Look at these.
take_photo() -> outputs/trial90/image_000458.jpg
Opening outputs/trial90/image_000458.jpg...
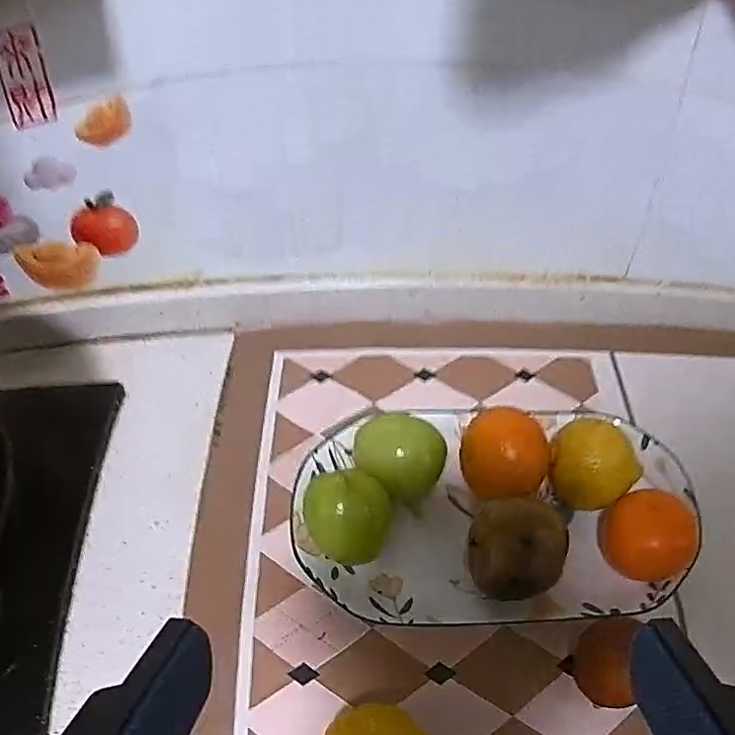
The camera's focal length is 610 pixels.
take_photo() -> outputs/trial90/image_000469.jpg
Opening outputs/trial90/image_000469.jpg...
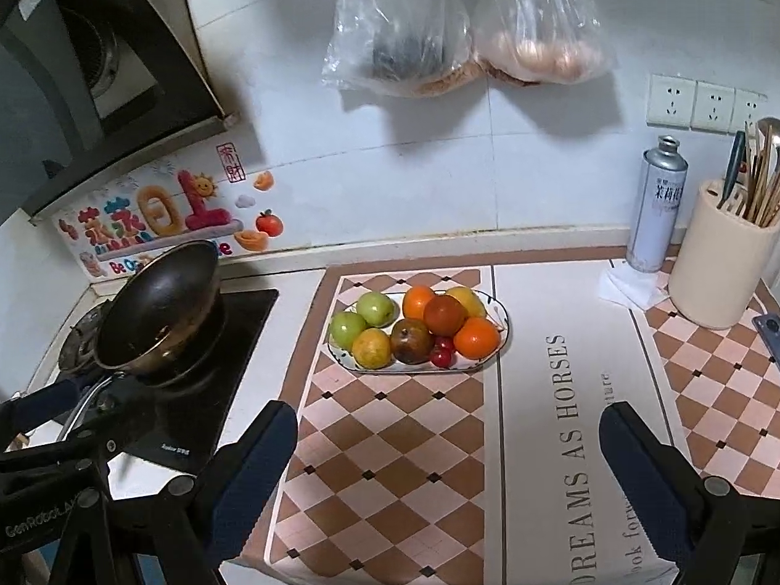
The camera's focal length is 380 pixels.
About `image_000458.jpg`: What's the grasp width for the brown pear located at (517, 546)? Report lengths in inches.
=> 2.3
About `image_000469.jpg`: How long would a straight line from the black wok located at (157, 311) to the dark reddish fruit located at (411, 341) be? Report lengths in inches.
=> 21.7
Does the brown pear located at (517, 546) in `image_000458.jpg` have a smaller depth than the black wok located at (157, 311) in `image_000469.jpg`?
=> yes
